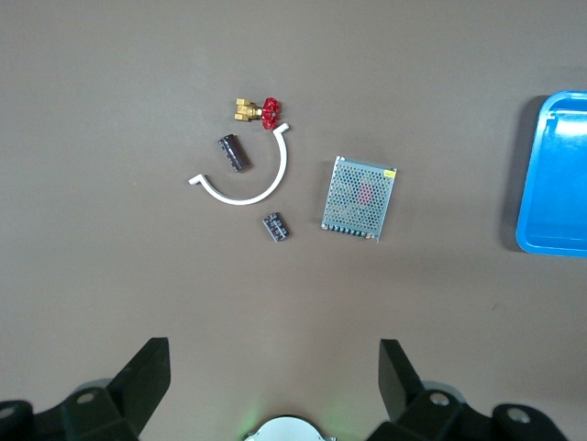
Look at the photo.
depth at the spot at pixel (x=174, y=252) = 673 mm
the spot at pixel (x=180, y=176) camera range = 645 mm
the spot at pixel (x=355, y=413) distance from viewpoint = 716 mm
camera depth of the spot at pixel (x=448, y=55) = 576 mm
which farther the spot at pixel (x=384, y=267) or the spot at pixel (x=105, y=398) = the spot at pixel (x=384, y=267)
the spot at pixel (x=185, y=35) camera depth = 596 mm
